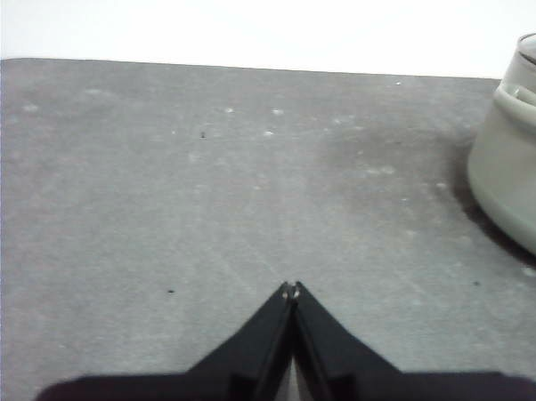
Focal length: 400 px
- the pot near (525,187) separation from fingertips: 24.1 centimeters.
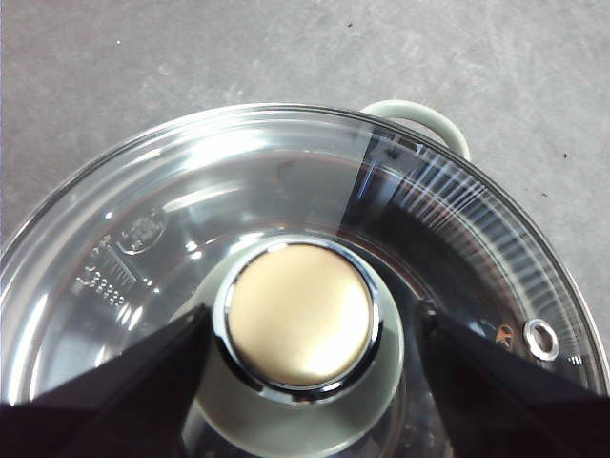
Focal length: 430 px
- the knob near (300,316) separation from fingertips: 1.5 centimeters.
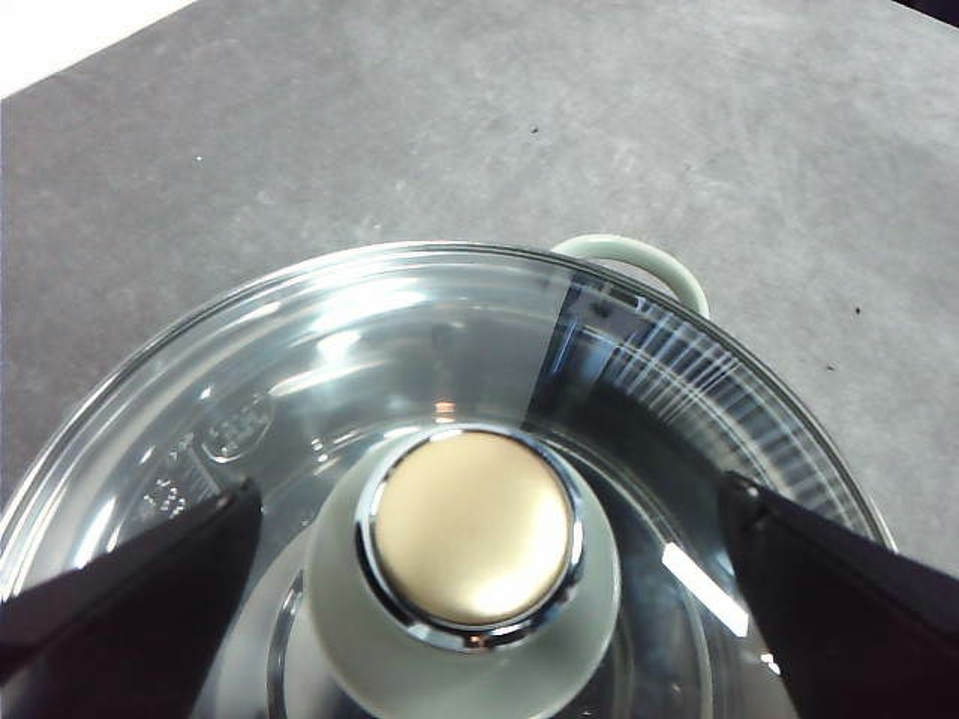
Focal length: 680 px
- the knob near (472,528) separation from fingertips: 0.8 centimeters.
